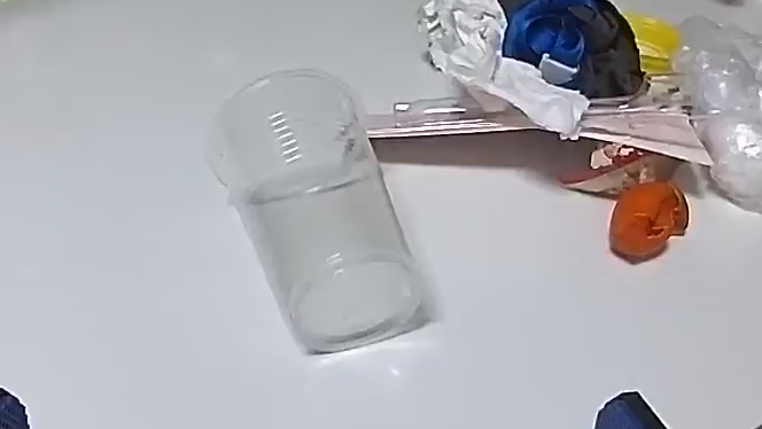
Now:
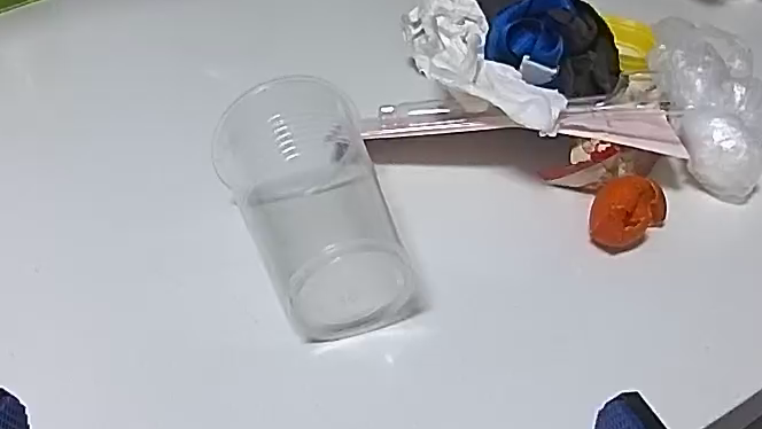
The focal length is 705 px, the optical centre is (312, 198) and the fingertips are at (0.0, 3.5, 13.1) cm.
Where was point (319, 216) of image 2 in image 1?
[322, 218]
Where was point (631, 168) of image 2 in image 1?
[653, 173]
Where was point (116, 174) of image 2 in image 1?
[117, 168]
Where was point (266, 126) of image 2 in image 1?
[267, 123]
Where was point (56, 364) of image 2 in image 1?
[51, 364]
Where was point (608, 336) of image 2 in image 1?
[625, 349]
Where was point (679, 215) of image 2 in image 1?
[702, 223]
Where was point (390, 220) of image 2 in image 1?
[397, 224]
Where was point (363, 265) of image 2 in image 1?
[369, 275]
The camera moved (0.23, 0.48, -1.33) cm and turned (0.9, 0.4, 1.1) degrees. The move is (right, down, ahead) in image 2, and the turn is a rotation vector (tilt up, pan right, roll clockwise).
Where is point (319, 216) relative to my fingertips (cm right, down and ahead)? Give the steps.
Match in image 1: (322, 218)
Lens distortion: small
With the camera's turn undone = (322, 218) rotated by (-0.9, -0.4, -1.1) degrees = (318, 229)
Disparity in y = 229 - 216 = 13 px
Pixels from centre = 229 - 198 = 31 px
Depth = (focal length * move down - pixels from centre * move ahead) / disparity = (705 * 0.48 - 31 * (-1.33)) / 13 = (338.4 - (-41.23)) / 13 = 379.63 / 13 = 29.2 cm
Right of the camera = (x - centre x) * depth / focal length = (319 - 312) * 29.2 / 705 = 0.3 cm
Down from the camera = (y - centre y) * depth / focal length = (216 - 198) * 29.2 / 705 = 0.7 cm
Offset = (right, down, depth) - fingertips = (0.3, 0.7, 29.2) - (0.0, 3.5, 13.1) = (0.3, -2.8, 16.1) cm
Between the fingers? no
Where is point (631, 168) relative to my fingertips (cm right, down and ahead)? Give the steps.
Match in image 1: (653, 173)
Lens distortion: too large to triangulate
Depth by eye ~ 32.5 cm
Right of the camera ~ 15.9 cm
Down from the camera ~ -1.5 cm
Offset = (right, down, depth) - fingertips = (15.9, -1.5, 32.5) - (0.0, 3.5, 13.1) = (15.9, -5.0, 19.4) cm
Between the fingers? no
